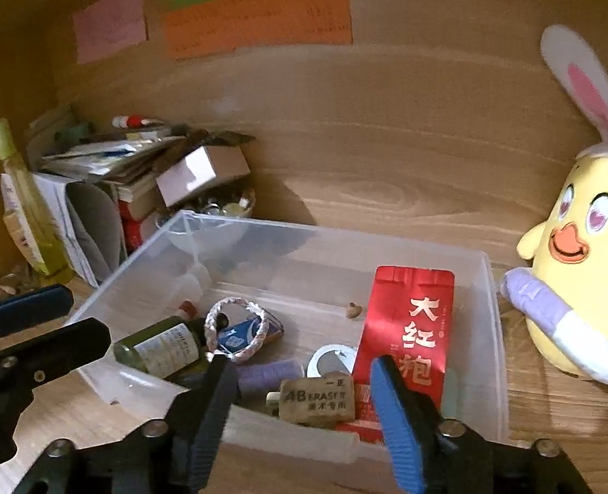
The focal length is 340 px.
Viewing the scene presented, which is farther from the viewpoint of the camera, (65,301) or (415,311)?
(415,311)

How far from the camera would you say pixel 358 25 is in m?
0.25

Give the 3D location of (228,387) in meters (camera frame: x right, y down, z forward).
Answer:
(-0.025, 0.046, 0.102)

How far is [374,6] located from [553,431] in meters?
0.36

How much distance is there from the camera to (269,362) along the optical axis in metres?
0.24

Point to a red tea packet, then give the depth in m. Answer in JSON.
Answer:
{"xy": [410, 333], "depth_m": 0.191}

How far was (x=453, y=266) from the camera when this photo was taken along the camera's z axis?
0.23m

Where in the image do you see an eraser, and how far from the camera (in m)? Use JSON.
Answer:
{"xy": [317, 399], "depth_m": 0.162}

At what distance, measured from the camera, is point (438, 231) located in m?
0.33

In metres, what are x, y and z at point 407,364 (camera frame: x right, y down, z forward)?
(0.060, 0.067, 0.180)

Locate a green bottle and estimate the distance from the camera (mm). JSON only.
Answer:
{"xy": [158, 349], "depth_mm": 195}

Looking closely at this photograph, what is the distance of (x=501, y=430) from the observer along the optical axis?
11.3 centimetres

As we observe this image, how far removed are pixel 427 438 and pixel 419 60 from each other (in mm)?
287

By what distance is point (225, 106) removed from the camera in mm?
339

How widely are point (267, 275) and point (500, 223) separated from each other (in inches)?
9.26

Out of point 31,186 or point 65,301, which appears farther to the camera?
point 31,186

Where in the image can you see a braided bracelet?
(241, 328)

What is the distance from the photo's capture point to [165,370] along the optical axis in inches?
7.65

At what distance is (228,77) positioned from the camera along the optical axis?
319mm

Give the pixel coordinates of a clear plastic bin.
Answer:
[306,240]

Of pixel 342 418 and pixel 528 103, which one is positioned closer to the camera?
pixel 342 418

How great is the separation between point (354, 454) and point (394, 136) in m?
0.27
